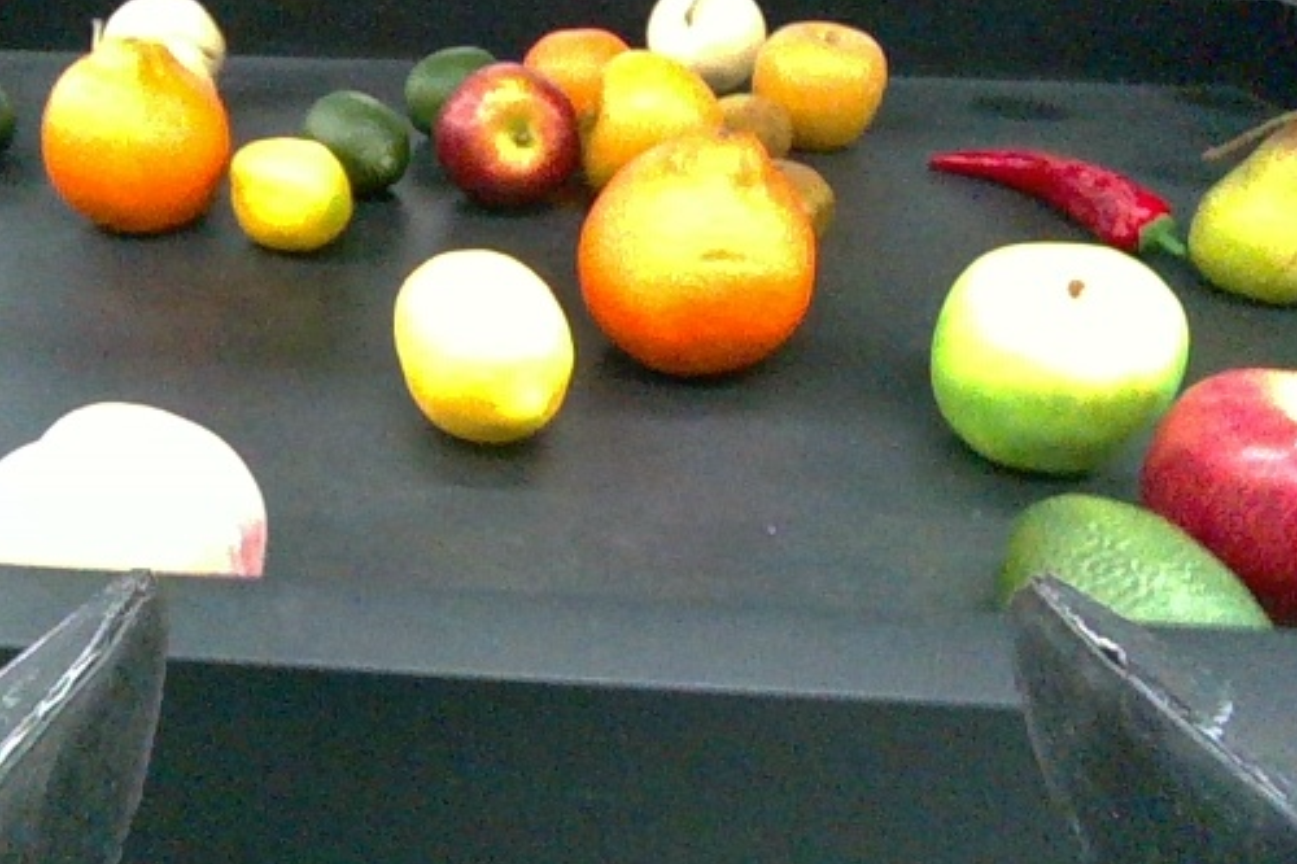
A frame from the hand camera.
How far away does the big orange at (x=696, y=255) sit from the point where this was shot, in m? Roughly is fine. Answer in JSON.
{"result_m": 0.40}
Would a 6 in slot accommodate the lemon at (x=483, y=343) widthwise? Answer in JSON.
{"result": true}
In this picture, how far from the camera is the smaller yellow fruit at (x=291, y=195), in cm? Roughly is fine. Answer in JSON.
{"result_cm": 53}
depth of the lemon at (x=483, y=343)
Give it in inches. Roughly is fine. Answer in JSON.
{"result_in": 14}
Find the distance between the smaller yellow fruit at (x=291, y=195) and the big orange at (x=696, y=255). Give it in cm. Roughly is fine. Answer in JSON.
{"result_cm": 23}
